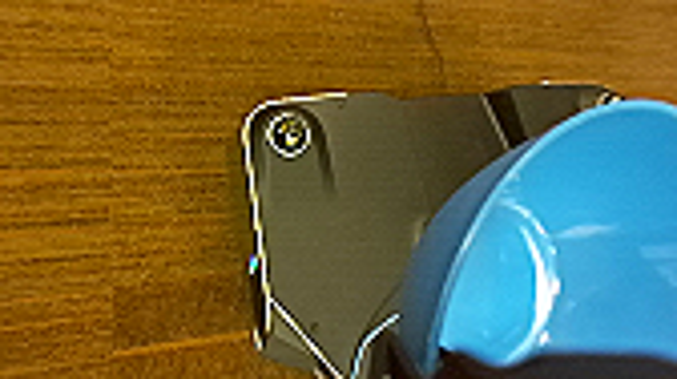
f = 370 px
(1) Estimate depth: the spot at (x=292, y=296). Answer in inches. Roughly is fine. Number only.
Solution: 17
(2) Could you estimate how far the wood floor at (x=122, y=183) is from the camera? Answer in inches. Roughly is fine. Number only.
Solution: 27
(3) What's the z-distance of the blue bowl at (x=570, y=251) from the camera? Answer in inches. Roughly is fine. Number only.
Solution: 7
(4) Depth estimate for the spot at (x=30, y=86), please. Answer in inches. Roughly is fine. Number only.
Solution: 26
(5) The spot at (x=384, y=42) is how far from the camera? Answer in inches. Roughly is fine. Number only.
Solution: 33
